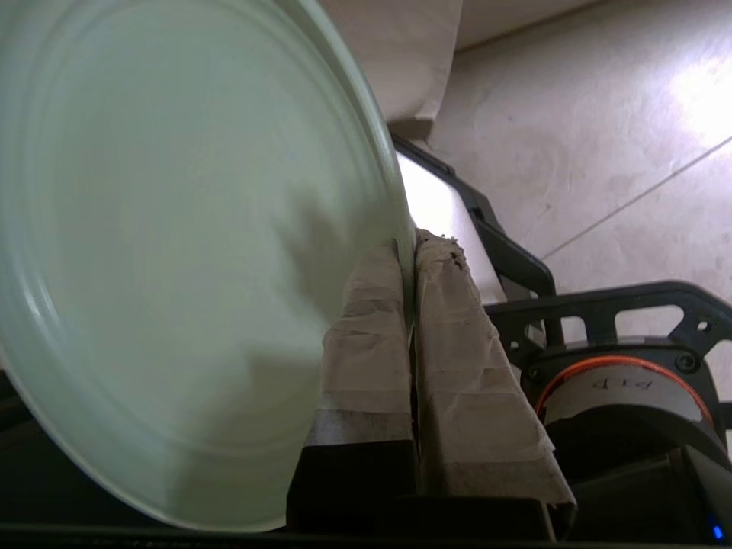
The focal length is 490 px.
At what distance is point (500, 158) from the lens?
0.72m

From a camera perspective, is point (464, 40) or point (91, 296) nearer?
point (91, 296)

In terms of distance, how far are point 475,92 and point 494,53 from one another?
57 mm

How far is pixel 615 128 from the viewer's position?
660 millimetres

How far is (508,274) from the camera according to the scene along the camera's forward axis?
0.53 m

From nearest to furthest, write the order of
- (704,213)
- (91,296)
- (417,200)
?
(91,296) → (417,200) → (704,213)

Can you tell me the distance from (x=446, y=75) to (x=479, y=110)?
0.17 m

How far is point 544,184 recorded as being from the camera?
70.9 cm

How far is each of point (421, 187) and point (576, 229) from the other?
0.31m

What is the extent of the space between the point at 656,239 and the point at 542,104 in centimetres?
24.5

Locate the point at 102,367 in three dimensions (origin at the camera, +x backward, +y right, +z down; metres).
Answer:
(-0.213, -0.115, 0.041)

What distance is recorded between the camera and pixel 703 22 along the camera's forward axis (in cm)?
60.0

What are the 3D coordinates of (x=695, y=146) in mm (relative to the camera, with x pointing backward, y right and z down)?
(-630, 430, -168)

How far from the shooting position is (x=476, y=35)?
64.3 centimetres

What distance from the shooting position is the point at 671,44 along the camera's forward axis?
0.62 m

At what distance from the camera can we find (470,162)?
2.430 feet
